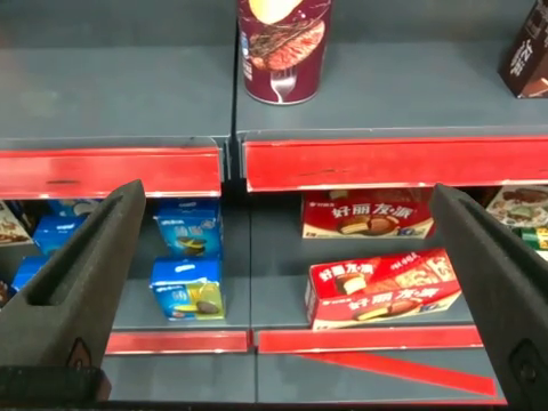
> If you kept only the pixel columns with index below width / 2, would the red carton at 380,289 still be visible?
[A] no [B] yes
A
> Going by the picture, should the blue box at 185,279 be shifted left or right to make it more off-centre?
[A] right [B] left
B
